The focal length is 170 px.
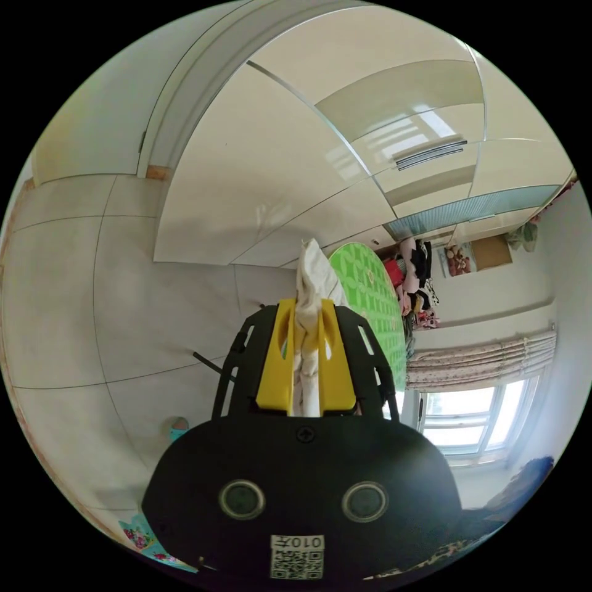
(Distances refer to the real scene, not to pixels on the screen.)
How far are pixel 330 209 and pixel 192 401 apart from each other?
1.354m

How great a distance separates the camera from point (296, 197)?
0.565 m

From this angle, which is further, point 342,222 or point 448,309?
point 448,309

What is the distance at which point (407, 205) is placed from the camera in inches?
28.10

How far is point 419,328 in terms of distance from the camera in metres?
2.235

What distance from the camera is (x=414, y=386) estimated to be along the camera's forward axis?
82.07 inches

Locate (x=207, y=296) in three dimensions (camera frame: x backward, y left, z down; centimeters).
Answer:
(-110.1, 62.5, -3.4)

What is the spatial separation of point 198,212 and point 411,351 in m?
2.804

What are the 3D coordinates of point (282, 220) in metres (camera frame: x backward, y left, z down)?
(-0.719, 0.069, -0.361)

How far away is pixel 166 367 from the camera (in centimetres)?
82.1

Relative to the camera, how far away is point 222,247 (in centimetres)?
85.7

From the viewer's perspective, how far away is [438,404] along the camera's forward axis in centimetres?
215.8

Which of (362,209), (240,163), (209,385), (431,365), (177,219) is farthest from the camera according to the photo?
(431,365)

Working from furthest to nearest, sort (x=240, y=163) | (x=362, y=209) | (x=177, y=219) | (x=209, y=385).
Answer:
1. (x=209, y=385)
2. (x=362, y=209)
3. (x=177, y=219)
4. (x=240, y=163)

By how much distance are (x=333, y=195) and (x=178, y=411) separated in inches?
56.08

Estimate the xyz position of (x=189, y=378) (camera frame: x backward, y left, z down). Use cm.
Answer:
(-91.8, 69.5, 49.3)

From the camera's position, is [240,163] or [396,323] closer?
[240,163]

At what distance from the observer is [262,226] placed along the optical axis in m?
0.728

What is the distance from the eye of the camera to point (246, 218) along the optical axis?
0.634 meters

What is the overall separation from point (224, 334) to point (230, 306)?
21.0 centimetres

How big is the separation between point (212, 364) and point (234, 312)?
0.419 meters

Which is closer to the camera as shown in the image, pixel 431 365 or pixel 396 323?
pixel 396 323

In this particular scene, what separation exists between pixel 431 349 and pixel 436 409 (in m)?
1.368
